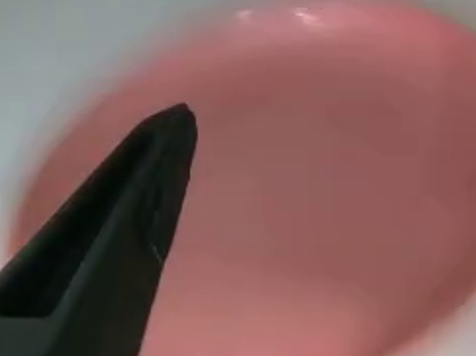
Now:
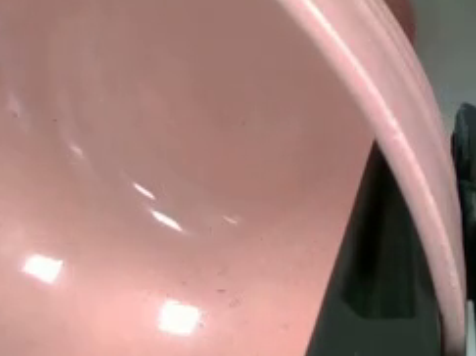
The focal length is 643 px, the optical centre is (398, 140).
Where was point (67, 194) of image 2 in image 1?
out of view
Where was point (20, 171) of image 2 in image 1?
out of view
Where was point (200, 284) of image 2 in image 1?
out of view
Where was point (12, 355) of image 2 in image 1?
out of view
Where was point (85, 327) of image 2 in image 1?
out of view
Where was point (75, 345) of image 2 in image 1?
out of view
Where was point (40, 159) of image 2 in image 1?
out of view
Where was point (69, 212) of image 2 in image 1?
out of view
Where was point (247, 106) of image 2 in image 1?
out of view
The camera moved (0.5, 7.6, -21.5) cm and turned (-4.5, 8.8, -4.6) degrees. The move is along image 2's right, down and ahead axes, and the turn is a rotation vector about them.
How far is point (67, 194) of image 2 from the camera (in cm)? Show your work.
Same point in image 1: out of view, so can't triangulate
Depth by eye: about 15.6 cm
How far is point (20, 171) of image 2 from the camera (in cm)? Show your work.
Same point in image 1: out of view, so can't triangulate
Depth by eye: about 15.2 cm
